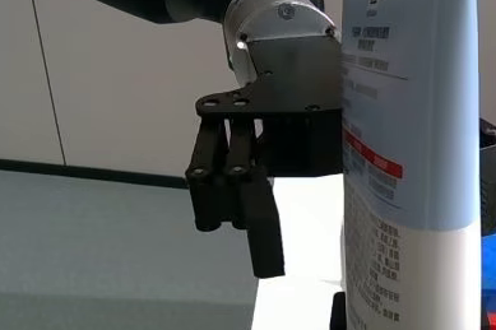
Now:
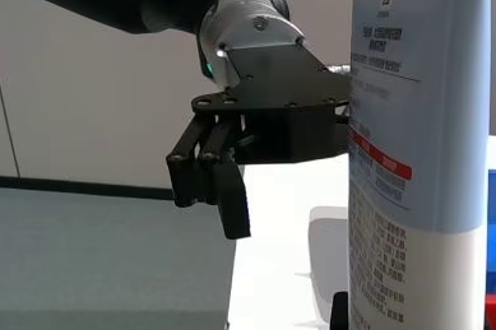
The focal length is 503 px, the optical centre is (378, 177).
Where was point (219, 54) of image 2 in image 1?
[240, 45]
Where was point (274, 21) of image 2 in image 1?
[302, 8]
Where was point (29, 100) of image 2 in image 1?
[74, 89]
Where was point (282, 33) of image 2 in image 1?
[311, 23]
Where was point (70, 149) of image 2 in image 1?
[112, 139]
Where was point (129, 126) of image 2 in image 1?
[168, 117]
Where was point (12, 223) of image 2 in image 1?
[56, 210]
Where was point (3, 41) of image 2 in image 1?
[50, 32]
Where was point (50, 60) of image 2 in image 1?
[93, 51]
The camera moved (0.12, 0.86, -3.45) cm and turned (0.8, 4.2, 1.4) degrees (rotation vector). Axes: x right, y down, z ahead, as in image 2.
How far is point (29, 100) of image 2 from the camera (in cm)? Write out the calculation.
Match in image 1: (74, 89)
Lens distortion: small
With the camera's turn undone = (74, 89) rotated by (-0.8, -4.2, -1.4) degrees = (20, 100)
Shift in x = 20 - 29 = -9 px, too small to triangulate
Depth by eye ≈ 139.6 cm
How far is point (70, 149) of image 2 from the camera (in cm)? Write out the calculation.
Match in image 1: (112, 139)
Lens distortion: small
With the camera's turn undone = (112, 139) rotated by (-0.8, -4.2, -1.4) degrees = (62, 152)
Shift in x = 62 - 70 = -8 px, too small to triangulate
Depth by eye ≈ 149.8 cm
